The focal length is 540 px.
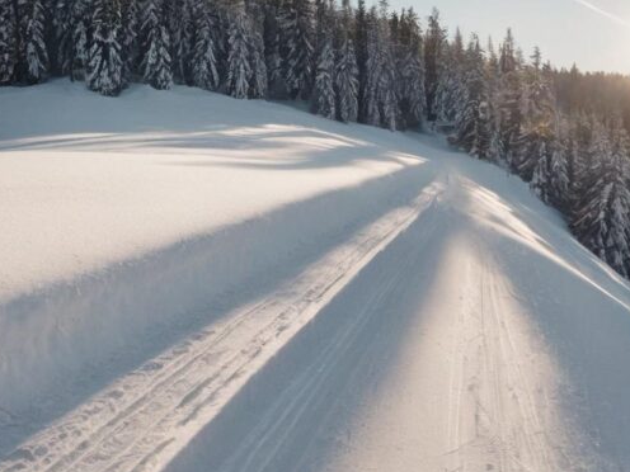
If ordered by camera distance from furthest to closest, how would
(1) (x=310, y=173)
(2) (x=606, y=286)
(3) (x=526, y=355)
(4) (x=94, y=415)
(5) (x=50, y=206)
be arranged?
(1) (x=310, y=173), (2) (x=606, y=286), (5) (x=50, y=206), (3) (x=526, y=355), (4) (x=94, y=415)

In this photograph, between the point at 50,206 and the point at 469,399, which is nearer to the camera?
the point at 469,399

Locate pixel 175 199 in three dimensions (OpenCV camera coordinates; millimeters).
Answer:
(-2675, -702, 10312)

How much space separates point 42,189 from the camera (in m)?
9.69

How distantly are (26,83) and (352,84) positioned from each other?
105ft

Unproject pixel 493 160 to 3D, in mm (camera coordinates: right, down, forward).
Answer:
(18282, -7765, 54746)

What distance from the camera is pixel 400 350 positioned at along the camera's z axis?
243 inches

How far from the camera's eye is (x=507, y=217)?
18633 mm

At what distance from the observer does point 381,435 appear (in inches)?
180

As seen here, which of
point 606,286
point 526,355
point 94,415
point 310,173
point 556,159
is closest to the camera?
point 94,415

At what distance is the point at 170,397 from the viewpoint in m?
4.82

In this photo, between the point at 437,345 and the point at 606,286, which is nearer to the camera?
the point at 437,345

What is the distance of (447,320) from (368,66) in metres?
59.0

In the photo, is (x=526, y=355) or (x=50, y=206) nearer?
(x=526, y=355)

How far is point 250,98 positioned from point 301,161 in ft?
123

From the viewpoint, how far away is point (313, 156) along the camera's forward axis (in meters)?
23.4

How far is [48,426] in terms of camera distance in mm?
4316

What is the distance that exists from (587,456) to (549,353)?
2058 mm

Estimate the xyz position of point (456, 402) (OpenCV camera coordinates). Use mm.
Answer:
(1369, 1611, 5191)

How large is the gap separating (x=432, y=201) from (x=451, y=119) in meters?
62.7

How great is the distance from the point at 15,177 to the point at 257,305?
6547mm

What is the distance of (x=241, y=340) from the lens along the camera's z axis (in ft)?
19.8

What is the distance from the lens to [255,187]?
13.0 m
